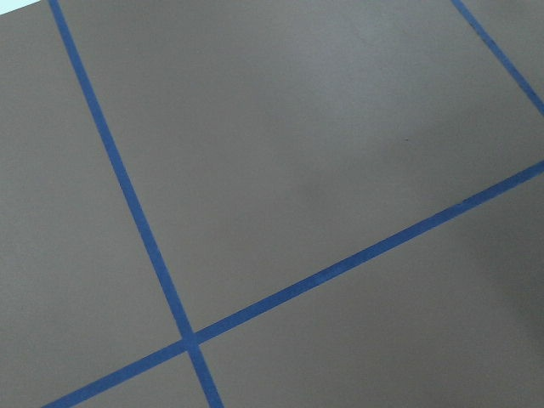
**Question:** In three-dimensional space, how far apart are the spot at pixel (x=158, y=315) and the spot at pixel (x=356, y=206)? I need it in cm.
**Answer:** I get 19.5 centimeters.

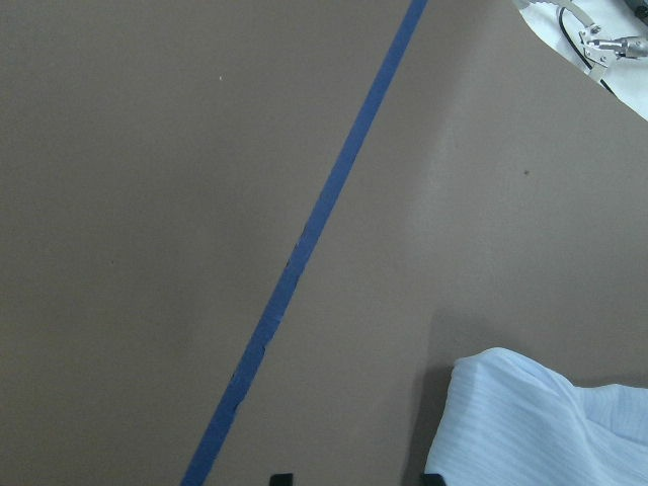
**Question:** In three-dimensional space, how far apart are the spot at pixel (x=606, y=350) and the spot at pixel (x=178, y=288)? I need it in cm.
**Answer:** I get 28.4 centimeters.

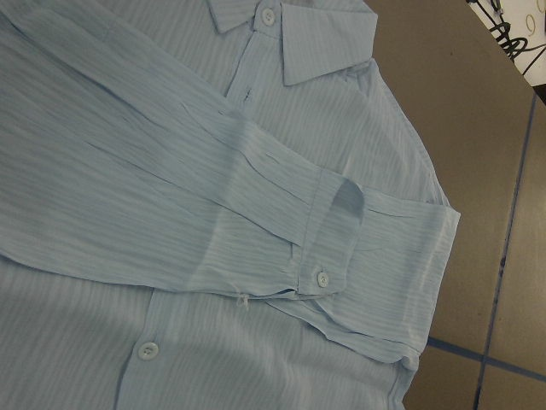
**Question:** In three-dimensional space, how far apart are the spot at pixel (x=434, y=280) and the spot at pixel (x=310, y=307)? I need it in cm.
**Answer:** I get 17.1 centimeters.

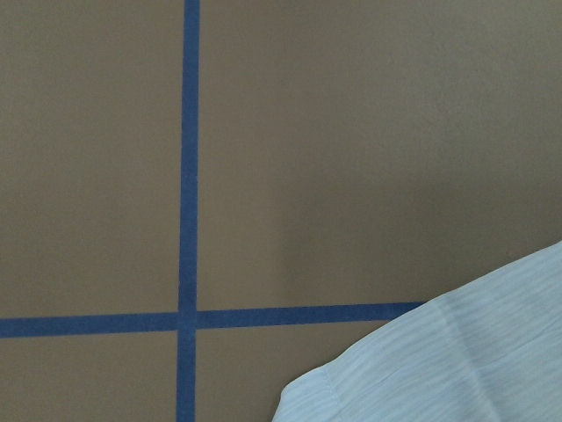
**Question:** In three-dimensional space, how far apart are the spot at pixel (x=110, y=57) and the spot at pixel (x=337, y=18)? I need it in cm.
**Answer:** I get 15.2 centimeters.

